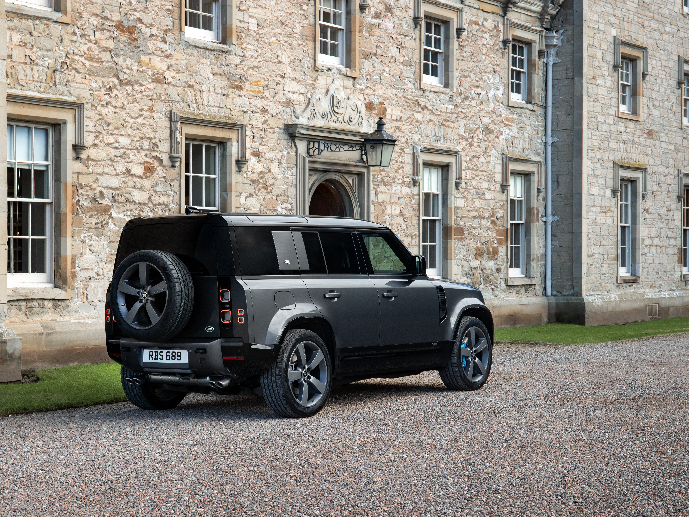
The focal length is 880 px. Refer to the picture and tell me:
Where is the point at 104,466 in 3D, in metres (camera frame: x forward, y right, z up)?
(5.97, -1.63, -1.41)

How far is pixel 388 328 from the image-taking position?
8748 mm

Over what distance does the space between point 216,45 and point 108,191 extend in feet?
9.68

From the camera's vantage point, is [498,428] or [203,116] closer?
[498,428]

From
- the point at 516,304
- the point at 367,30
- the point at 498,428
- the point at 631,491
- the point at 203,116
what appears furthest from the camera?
the point at 516,304

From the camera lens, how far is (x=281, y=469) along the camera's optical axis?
585 cm

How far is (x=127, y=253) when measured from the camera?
833cm

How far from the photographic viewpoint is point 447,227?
17.8m

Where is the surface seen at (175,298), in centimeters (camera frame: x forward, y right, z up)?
(737, -142, -34)

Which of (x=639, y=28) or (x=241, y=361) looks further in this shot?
(x=639, y=28)

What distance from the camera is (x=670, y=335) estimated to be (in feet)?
56.9

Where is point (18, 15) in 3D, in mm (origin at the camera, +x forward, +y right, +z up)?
(11497, -4257, 3167)

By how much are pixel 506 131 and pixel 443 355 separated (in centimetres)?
1089

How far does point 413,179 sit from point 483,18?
13.9 ft

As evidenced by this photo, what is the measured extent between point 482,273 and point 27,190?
985 cm

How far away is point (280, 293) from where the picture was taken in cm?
780

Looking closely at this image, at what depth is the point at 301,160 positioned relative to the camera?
583 inches

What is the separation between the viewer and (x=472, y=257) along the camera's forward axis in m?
18.3

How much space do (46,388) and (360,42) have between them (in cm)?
888

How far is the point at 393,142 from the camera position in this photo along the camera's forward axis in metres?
15.1

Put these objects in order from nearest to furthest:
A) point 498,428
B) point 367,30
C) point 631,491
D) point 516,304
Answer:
point 631,491, point 498,428, point 367,30, point 516,304

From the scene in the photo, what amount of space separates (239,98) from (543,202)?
9.04 m
